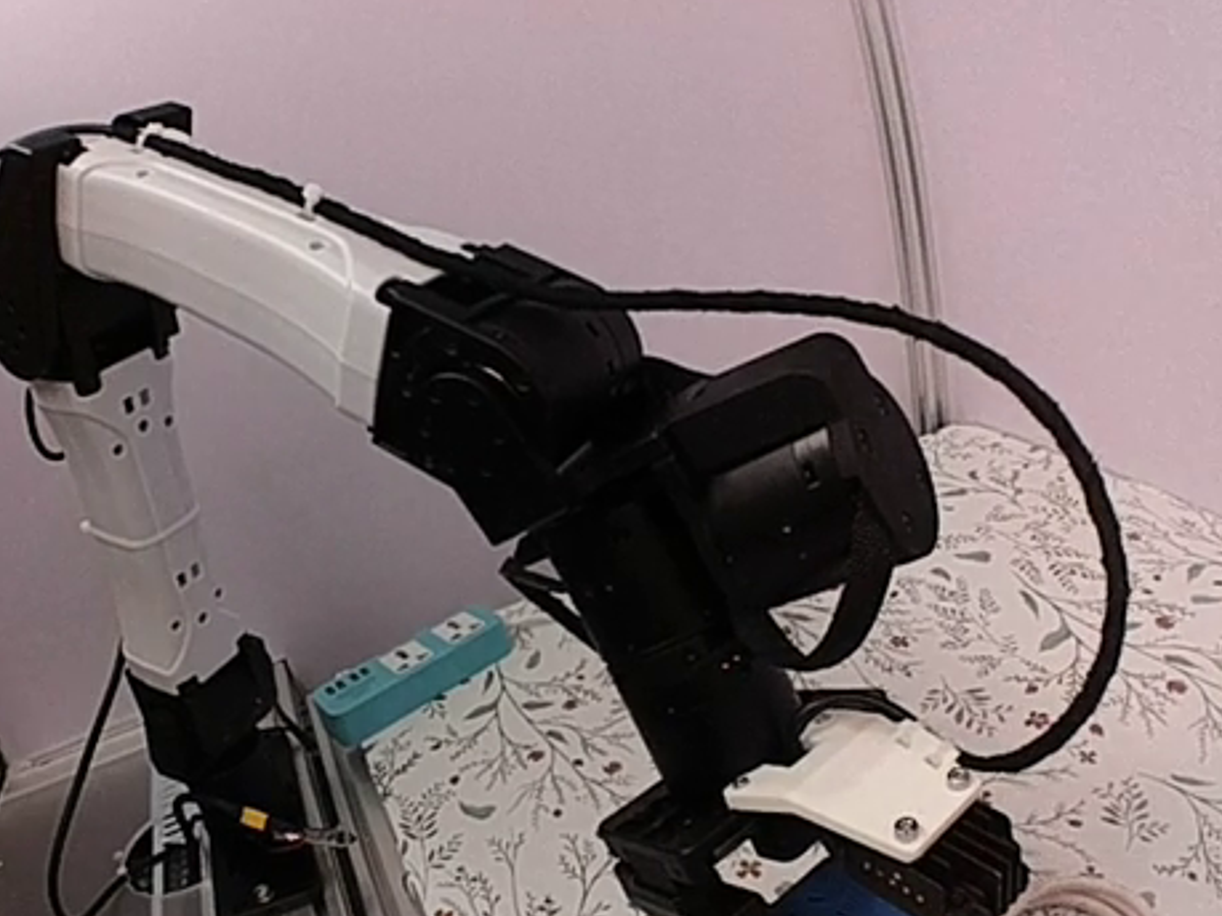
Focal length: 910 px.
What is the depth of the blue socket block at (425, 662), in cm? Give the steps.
Physical size ≈ 16.1 cm
Edges: (324, 724), (500, 618)
Size in the image = √((500 - 324)² + (724 - 618)²) = 205 px
Distance = focal length × physical size / size in the image = 910 × 16.1 / 205 = 71.5 cm
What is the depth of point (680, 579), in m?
0.28
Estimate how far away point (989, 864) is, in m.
0.22
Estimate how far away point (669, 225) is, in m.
0.77
